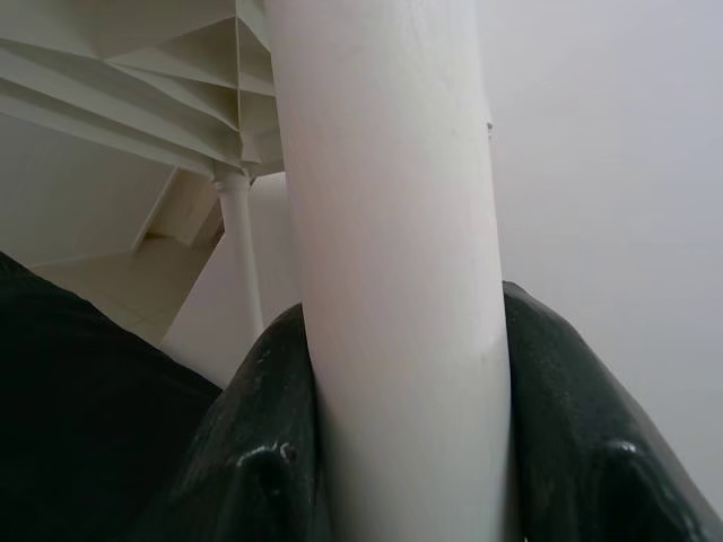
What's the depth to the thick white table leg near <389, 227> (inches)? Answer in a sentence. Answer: The thick white table leg near <389, 227> lies at roughly 2.5 inches from the camera.
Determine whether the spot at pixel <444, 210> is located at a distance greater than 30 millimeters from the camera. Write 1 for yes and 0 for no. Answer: 1
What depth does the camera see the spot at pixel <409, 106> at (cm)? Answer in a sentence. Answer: From the viewpoint of this photo, the spot at pixel <409, 106> is 6.2 centimeters away.
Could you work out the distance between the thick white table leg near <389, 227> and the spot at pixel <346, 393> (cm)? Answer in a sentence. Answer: Measured point to point, the thick white table leg near <389, 227> and the spot at pixel <346, 393> are 2.5 centimeters apart.
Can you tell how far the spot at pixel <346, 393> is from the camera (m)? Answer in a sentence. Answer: In camera coordinates, the spot at pixel <346, 393> has a depth of 0.066 meters.
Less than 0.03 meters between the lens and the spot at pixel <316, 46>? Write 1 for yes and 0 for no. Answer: 0
